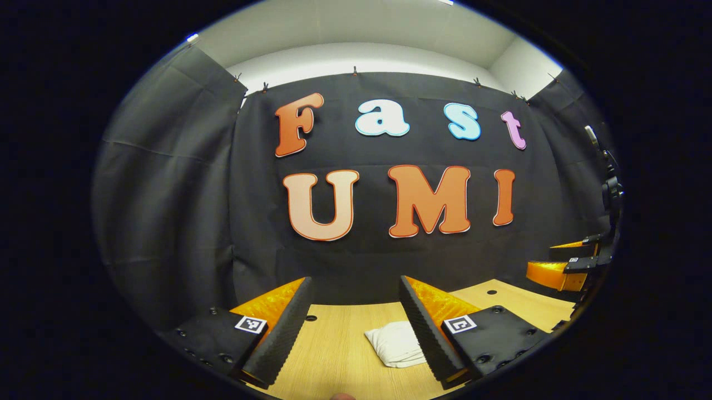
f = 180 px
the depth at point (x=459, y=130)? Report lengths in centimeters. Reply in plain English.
Point (x=459, y=130) lies at roughly 56.5 cm from the camera.
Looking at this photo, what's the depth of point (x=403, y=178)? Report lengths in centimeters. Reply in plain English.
The estimated depth of point (x=403, y=178) from the camera is 56.6 cm.
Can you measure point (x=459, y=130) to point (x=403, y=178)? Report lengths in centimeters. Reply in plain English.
The distance of point (x=459, y=130) from point (x=403, y=178) is about 34.8 cm.
